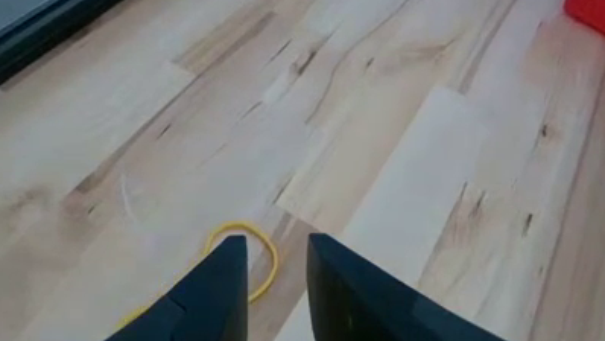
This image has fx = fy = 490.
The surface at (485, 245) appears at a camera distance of 272mm.
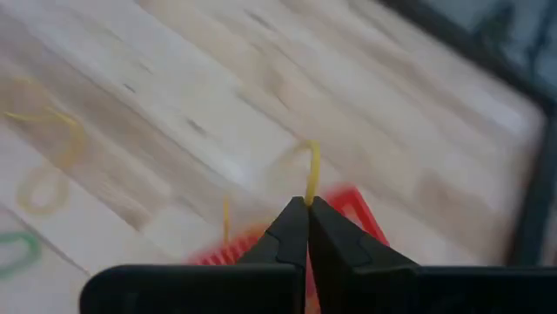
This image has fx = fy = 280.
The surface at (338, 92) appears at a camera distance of 320mm.
